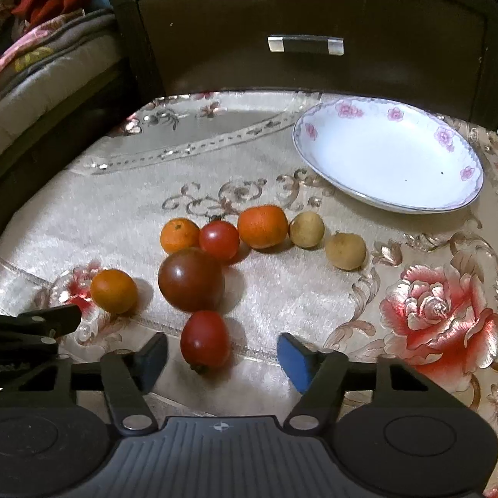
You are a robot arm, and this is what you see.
If you convert top-origin pixel y to y-up coordinates using y' = height - y, which has the larger y', the drawer handle or the red tomato near (220, 239)?
A. the drawer handle
B. the red tomato
Answer: A
Is the red tomato near (220, 239) the wrong answer to 'which is more to the left in this image, the red tomato near (220, 239) or the drawer handle?'
A. no
B. yes
Answer: A
Which is horizontally closer to the right edge of the image, the drawer handle or the large dark brownish-red tomato near (190, 277)?
A. the large dark brownish-red tomato
B. the drawer handle
Answer: B
